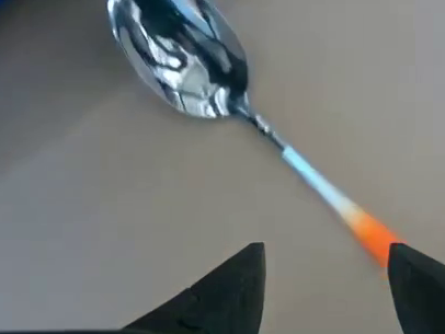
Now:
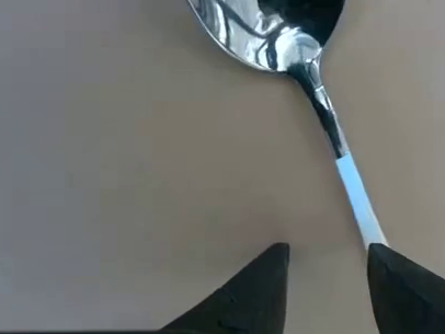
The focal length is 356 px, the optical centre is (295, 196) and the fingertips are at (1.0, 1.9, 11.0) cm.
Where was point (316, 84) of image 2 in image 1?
[254, 115]
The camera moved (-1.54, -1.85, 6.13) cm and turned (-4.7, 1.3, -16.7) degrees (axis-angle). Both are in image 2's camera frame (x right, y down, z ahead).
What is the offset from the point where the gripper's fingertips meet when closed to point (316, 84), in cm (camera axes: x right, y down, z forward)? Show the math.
In image 1: (254, 115)
Lens distortion: small
With the camera's turn undone = (254, 115) rotated by (4.7, -1.3, 16.7) degrees = (275, 74)
Shift in x = 275 - 316 = -41 px
Pixels from centre = 275 - 295 = -20 px
Depth = (focal length * move right - pixels from centre * move ahead) / shift = (356 * (-1.54) - (-20) * 6.13) / (-41) = (-548.24 - (-122.6)) / (-41) = -425.64 / (-41) = 10.4 cm
Right of the camera = (x - centre x) * depth / focal length = (316 - 295) * 10.4 / 356 = 0.6 cm
Down from the camera = (y - centre y) * depth / focal length = (84 - 196) * 10.4 / 356 = -3.3 cm
Offset = (right, down, depth) - fingertips = (0.6, -3.3, 10.4) - (1.0, 1.9, 11.0) = (-0.4, -5.2, -0.6) cm
Between the fingers? no
